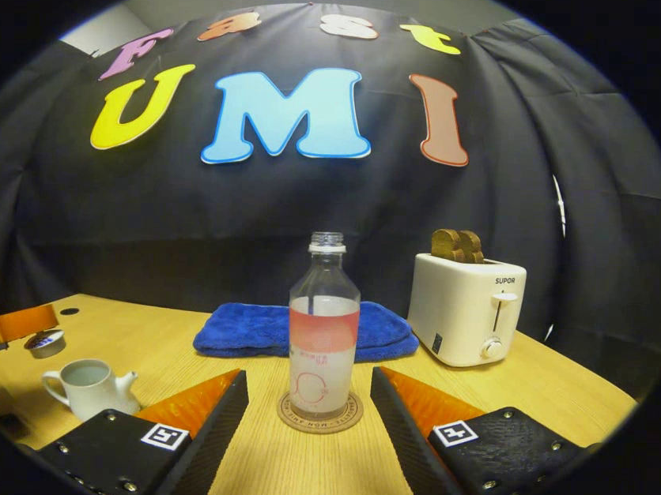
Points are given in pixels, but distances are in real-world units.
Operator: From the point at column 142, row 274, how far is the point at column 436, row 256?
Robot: approx. 621 mm
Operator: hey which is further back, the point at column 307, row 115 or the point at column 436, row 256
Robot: the point at column 307, row 115
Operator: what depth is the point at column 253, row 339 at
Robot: approx. 317 mm
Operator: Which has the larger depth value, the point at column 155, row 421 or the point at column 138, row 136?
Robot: the point at column 138, row 136
